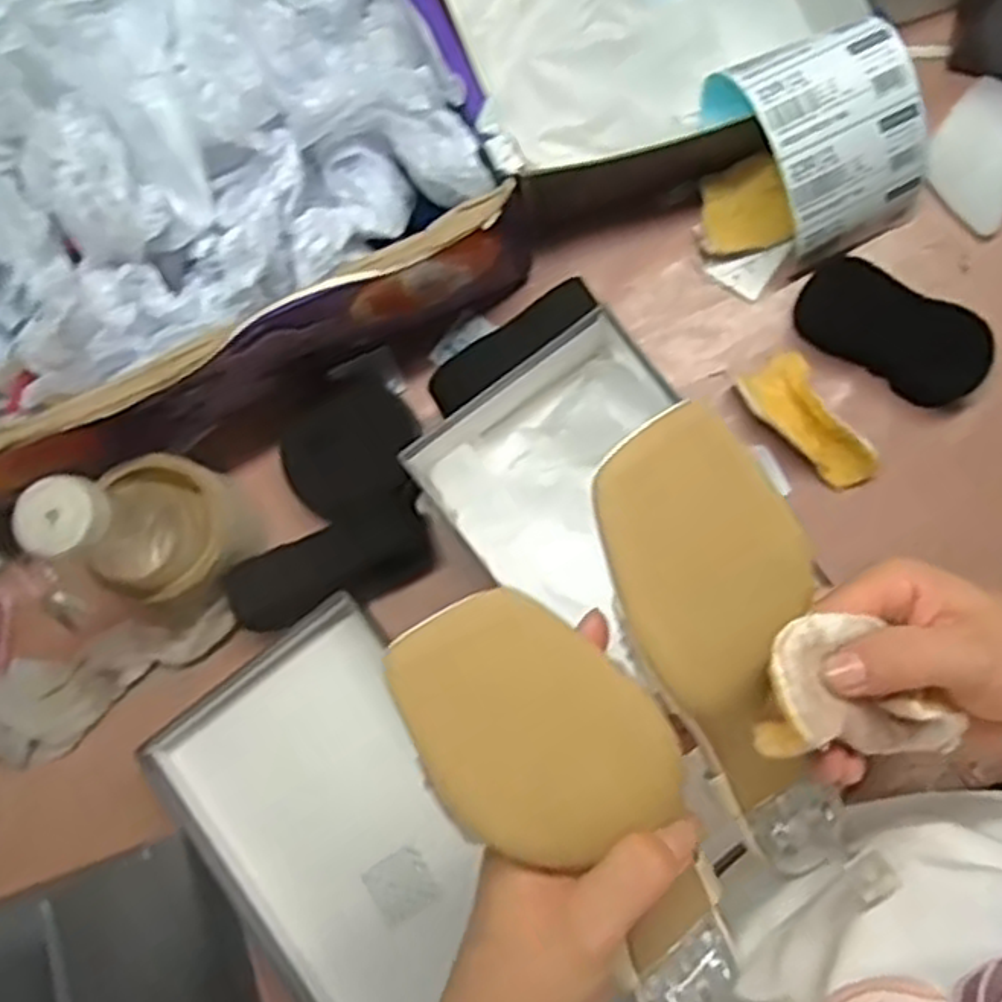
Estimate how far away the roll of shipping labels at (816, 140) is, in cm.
61.8
